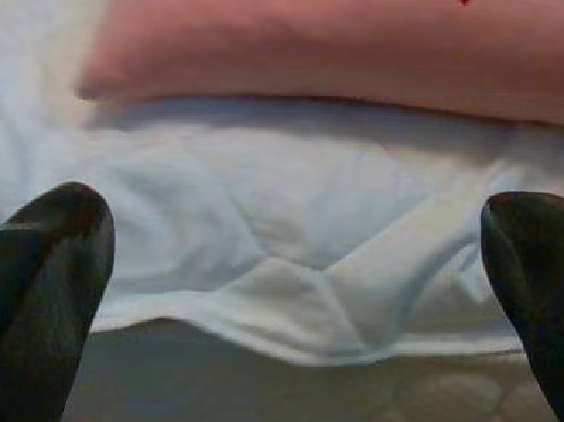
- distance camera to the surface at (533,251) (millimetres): 90
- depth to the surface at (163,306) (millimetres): 330
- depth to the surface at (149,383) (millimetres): 367
